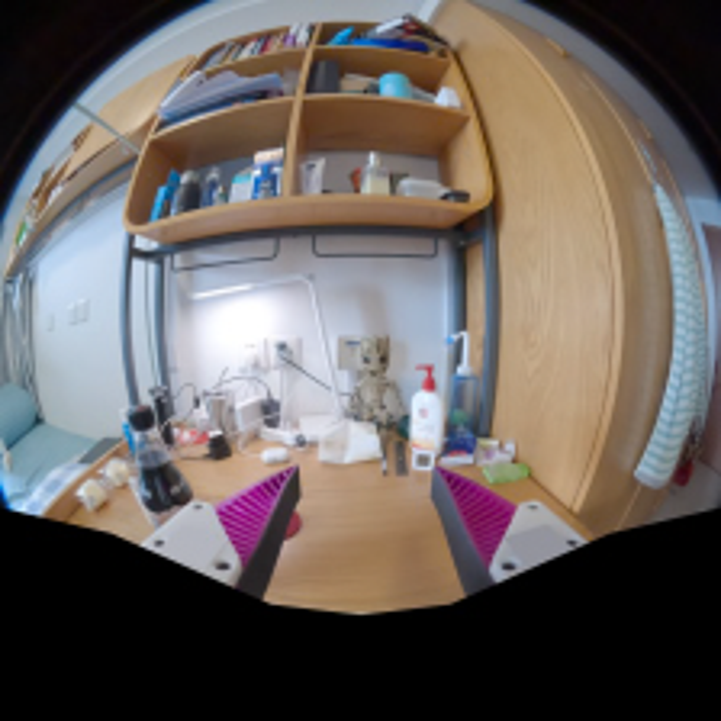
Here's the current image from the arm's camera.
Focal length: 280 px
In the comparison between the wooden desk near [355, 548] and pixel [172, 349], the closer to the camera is the wooden desk near [355, 548].
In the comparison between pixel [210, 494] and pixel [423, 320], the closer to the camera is pixel [210, 494].
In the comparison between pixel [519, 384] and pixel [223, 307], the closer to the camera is pixel [519, 384].
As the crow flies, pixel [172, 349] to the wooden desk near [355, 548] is 29.6 inches.
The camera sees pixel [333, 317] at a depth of 29.9 inches.
